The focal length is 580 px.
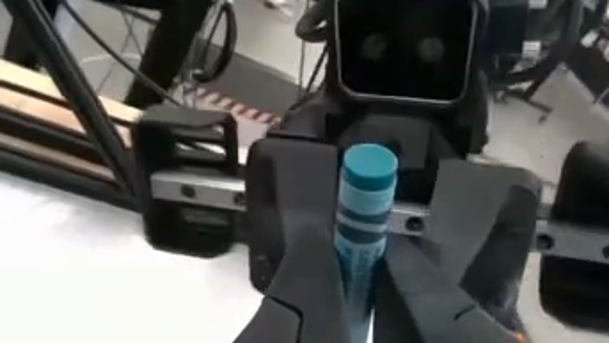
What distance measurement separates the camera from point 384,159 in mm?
91

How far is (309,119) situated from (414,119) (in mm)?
41

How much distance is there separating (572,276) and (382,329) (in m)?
0.167

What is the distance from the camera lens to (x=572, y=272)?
0.222m

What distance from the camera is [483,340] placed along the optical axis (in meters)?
0.065

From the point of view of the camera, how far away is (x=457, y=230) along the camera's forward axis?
0.177 meters

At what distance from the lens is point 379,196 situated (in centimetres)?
9.0

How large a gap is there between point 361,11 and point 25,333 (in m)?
0.383

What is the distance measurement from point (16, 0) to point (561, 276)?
0.430 metres

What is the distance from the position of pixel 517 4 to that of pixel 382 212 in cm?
17.2

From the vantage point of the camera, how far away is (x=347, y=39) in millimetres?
215

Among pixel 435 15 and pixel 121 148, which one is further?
pixel 121 148

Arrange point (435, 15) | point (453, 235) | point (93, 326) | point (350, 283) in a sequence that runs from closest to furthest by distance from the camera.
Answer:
point (350, 283), point (453, 235), point (435, 15), point (93, 326)

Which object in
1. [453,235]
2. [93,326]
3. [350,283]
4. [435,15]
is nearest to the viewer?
[350,283]

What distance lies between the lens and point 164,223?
0.243 meters

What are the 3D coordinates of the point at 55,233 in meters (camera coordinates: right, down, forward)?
(-0.233, 0.058, 0.535)

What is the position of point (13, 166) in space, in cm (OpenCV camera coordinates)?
(-28.1, -0.5, 55.0)

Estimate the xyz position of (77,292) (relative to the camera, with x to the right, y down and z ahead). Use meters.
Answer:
(-0.198, 0.105, 0.498)

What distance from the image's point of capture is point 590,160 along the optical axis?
20.8cm

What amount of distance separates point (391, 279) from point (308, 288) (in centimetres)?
1.3

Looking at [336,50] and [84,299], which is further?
[84,299]

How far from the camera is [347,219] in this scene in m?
0.094

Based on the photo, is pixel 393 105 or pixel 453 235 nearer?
pixel 453 235
